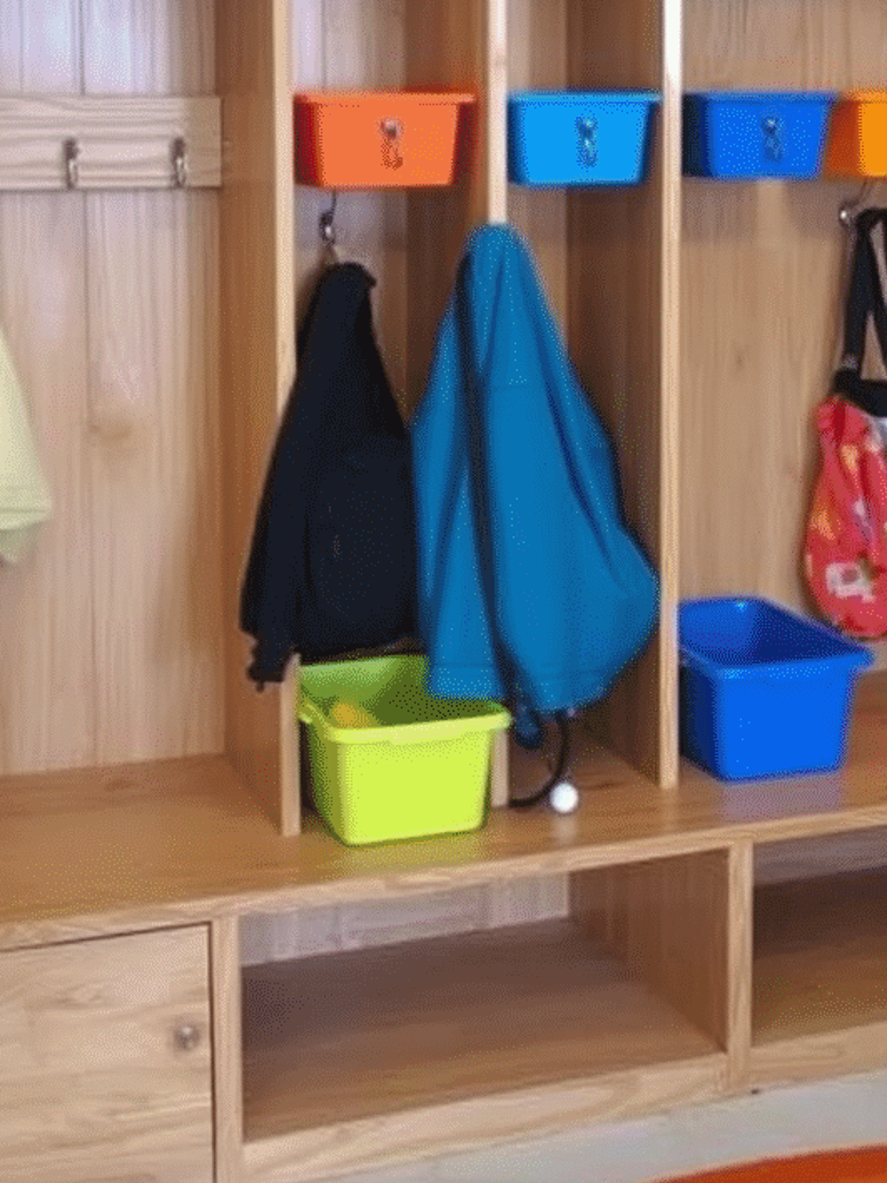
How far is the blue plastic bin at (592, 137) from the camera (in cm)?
284.2
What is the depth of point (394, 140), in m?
2.750
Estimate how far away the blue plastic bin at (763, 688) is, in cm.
297.7
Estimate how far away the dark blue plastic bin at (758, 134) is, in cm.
302.1
